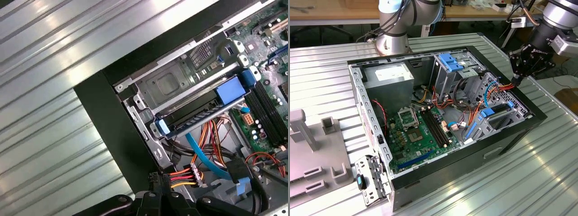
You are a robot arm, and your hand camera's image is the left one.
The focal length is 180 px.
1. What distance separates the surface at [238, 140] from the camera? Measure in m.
That's 0.343 meters.
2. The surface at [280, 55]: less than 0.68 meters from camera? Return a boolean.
true
